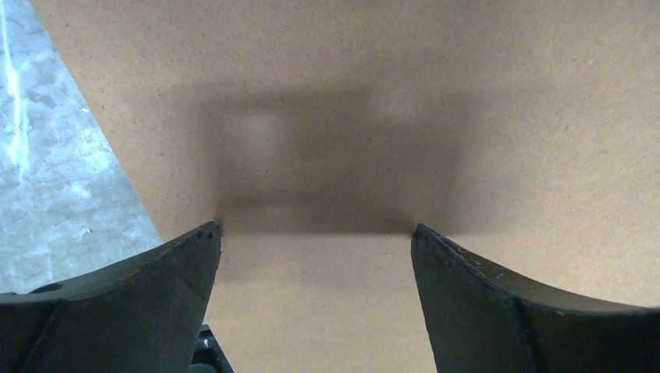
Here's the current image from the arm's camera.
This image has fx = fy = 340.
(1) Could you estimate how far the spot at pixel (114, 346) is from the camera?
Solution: 3.0 inches
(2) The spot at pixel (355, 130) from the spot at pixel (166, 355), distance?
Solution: 3.9 inches
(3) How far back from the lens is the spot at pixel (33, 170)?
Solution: 5.5 inches
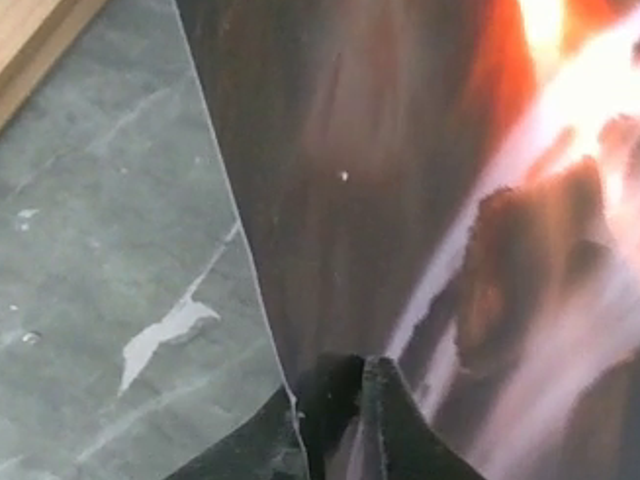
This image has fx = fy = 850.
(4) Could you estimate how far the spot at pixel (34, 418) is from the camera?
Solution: 8.8 inches
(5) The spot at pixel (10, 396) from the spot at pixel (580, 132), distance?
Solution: 6.9 inches
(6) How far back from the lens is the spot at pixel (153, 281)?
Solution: 9.2 inches
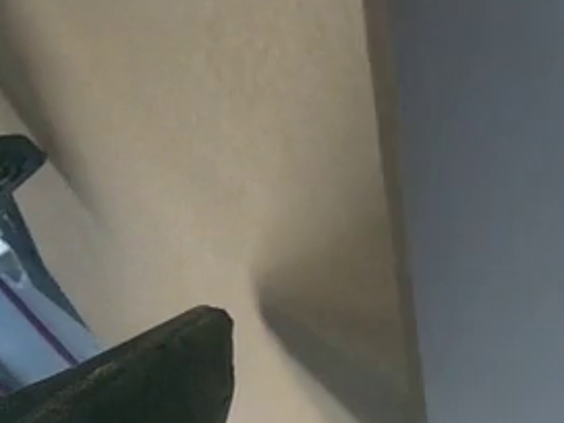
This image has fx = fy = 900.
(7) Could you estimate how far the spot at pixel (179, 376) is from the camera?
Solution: 5.3 inches
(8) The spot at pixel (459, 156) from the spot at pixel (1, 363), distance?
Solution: 26.7 inches
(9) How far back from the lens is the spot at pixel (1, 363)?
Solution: 31.9 inches
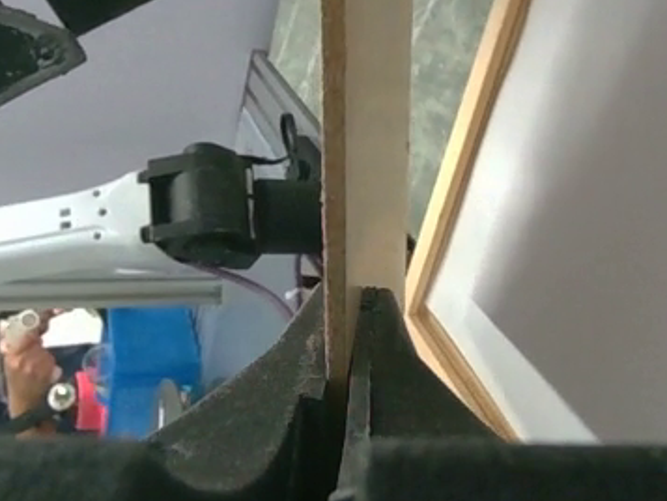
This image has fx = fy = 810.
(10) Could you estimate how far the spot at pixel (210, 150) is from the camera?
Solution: 24.6 inches
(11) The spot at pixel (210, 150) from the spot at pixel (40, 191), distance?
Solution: 14.5 inches
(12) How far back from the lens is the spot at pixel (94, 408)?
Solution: 60.0 inches
